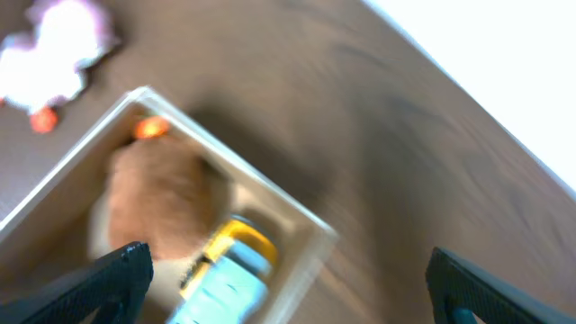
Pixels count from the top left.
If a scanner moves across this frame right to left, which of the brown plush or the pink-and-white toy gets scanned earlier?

The brown plush.

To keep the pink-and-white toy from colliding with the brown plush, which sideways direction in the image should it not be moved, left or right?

Right.

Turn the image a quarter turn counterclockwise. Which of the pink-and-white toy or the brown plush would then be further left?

The pink-and-white toy.

